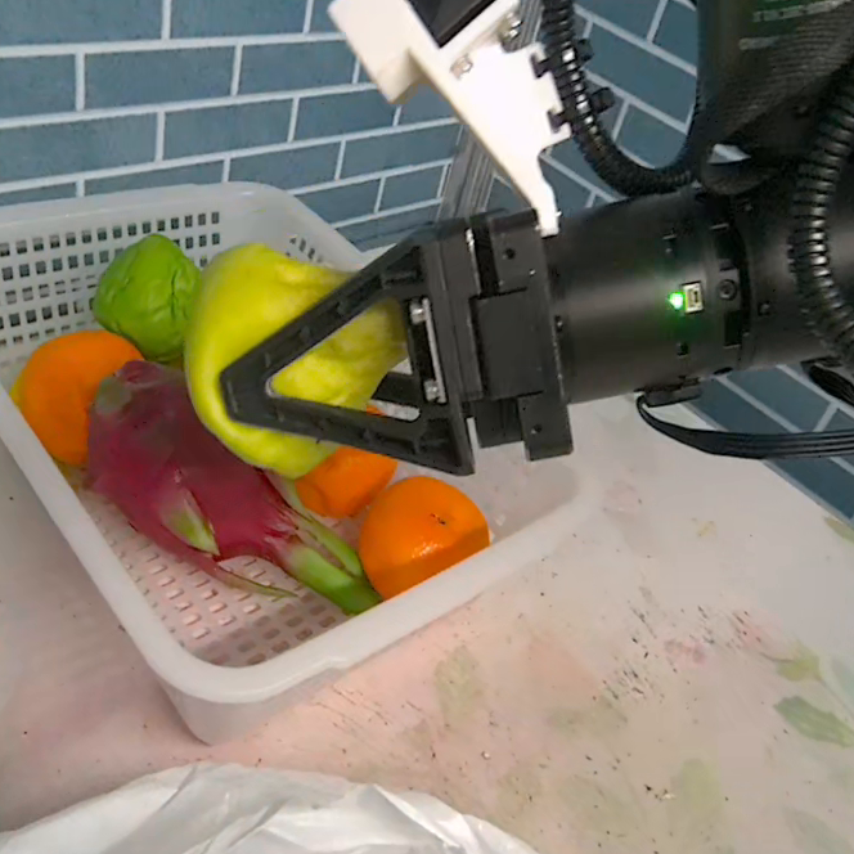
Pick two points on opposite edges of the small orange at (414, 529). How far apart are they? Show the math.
True size ≈ 6.9 cm
Endpoints: (361, 556), (471, 501)
Size in the image = √((471 − 361)² + (556 − 501)²) = 123 px
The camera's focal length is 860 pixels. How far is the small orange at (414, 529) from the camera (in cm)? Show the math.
Distance = focal length × true size / size in the image = 860 × 6.9 / 123 = 48.2 cm
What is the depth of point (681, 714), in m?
0.513
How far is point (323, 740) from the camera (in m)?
0.443
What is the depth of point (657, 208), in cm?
25.2
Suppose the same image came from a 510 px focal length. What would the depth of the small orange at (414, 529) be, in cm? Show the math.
Distance = focal length × true size / size in the image = 510 × 6.9 / 123 = 28.6 cm
